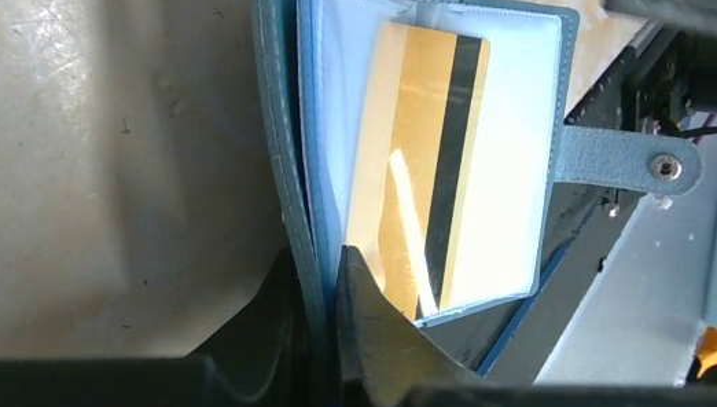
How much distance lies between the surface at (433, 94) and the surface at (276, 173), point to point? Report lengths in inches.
About 2.7 inches.
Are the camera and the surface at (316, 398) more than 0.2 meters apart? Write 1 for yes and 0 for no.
0
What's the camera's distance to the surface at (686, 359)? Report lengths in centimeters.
About 77.4 centimeters.
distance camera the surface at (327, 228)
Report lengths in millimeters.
About 116 millimeters.
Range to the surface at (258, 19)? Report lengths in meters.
About 0.101 meters.
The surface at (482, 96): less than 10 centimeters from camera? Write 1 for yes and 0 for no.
0
